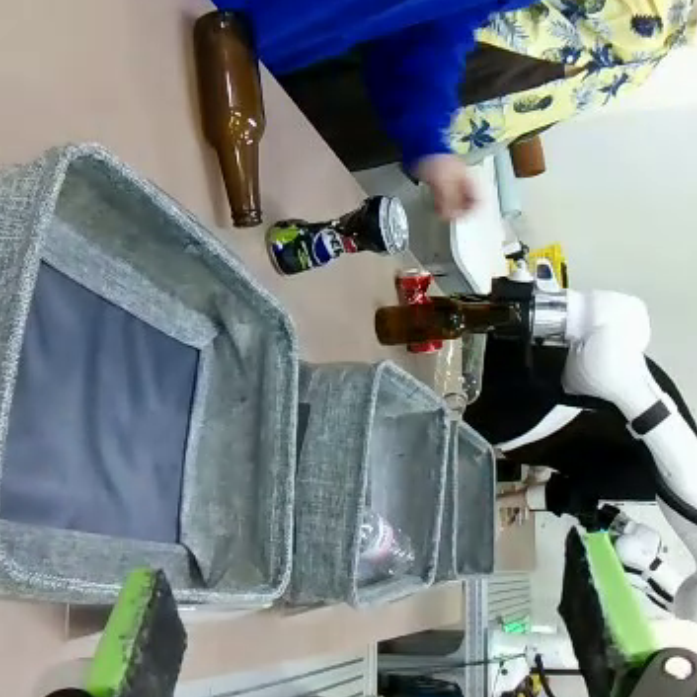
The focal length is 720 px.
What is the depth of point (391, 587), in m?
0.691
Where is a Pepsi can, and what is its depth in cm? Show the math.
Pixel: (336, 241)
Opposite edges: (267, 249), (408, 220)
Size in the image = √((408 - 267)² + (249 - 220)²) = 144 px
True size ≈ 13.9 cm
Depth = focal length · true size / size in the image = 720 · 13.9 / 144 = 69.5 cm
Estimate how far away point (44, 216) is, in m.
0.306
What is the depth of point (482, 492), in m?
1.191
